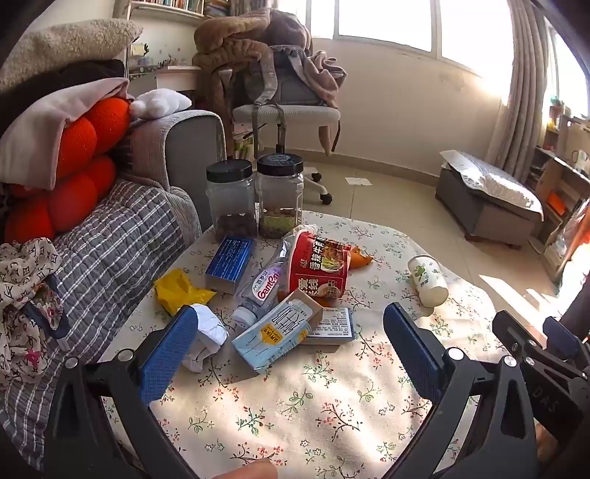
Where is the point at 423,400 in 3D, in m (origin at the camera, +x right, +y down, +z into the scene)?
(0.172, 0.203, 0.205)

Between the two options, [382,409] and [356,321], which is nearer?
[382,409]

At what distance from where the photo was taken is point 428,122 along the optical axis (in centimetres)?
129.1

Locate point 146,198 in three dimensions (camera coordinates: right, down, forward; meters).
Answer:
(-0.278, -0.089, 0.368)

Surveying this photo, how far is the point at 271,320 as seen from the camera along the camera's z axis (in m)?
0.28

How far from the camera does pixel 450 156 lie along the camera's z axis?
1.12 metres

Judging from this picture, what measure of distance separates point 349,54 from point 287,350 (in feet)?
6.01

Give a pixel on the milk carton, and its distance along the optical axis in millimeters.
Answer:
(277, 334), 264 millimeters

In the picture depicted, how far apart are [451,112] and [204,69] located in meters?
1.67

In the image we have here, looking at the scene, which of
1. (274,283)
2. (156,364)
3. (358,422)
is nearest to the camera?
(156,364)

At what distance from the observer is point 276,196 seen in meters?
0.44

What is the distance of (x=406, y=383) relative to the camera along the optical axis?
0.23m

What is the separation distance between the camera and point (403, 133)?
142.3 centimetres

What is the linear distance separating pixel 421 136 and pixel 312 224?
1.51 m

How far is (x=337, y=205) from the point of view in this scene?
46.49 inches

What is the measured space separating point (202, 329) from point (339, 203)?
1081mm

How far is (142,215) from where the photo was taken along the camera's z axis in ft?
1.14

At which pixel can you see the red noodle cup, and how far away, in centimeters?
(319,269), 31.7 centimeters

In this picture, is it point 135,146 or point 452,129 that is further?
point 452,129
